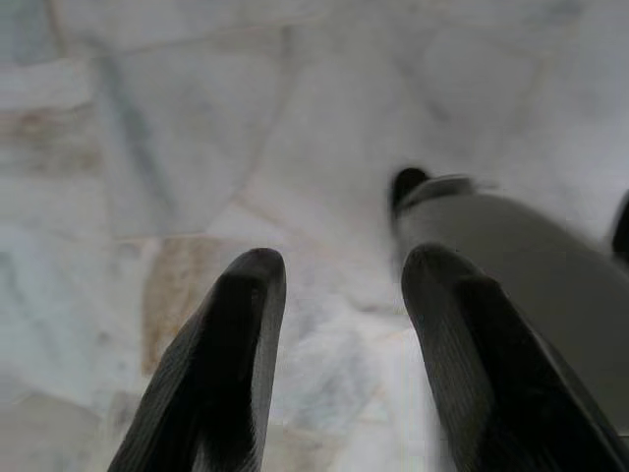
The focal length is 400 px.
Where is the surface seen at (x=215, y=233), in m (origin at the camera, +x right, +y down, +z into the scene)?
(-0.166, -0.003, 0.647)

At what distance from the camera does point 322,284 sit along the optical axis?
0.646 m

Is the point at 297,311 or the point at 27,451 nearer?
the point at 297,311

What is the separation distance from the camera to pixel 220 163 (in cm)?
62.2

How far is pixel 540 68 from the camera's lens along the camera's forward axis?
1.809 feet

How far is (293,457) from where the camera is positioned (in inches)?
28.26

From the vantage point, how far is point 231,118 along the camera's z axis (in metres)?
0.606

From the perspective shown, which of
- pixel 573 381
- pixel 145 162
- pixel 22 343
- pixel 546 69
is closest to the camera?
pixel 573 381

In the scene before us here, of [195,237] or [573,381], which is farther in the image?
[195,237]

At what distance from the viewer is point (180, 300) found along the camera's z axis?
0.688 meters

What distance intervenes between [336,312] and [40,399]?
708 mm

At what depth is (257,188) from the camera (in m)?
0.622

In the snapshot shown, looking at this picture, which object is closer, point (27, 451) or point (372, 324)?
point (372, 324)

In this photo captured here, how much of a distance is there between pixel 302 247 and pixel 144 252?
10.90 inches

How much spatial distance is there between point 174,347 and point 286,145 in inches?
22.12

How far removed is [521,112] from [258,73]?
14.98 inches

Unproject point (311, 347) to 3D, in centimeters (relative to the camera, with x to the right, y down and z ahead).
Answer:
(-1.2, 18.9, 67.2)

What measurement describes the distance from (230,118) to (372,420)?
54.7cm

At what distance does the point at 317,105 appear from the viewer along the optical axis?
58.6cm

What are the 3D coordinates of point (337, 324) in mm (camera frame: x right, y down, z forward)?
(31, 146, 658)

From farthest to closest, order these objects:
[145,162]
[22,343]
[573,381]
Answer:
[22,343]
[145,162]
[573,381]

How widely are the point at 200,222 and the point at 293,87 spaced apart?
0.257 m

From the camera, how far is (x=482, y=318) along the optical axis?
0.066m
